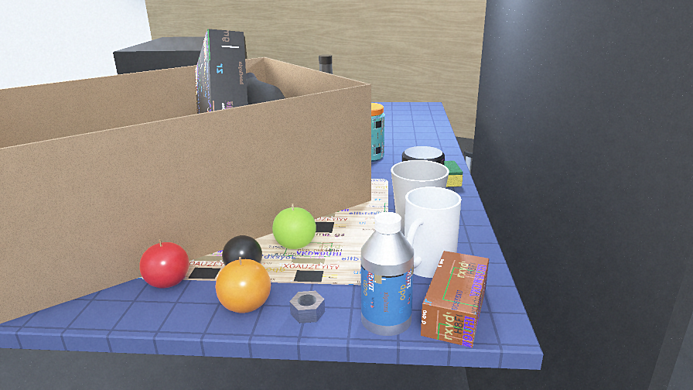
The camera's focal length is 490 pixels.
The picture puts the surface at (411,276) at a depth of 22.6 in.
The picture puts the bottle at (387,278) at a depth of 21.9 in.
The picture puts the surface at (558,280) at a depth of 33.5 in.
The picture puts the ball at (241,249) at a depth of 26.8 in.
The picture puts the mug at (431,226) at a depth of 26.3 in.
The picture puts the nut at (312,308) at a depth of 24.0 in.
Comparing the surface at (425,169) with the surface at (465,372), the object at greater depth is the surface at (465,372).
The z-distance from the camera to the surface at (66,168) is 23.9 in.
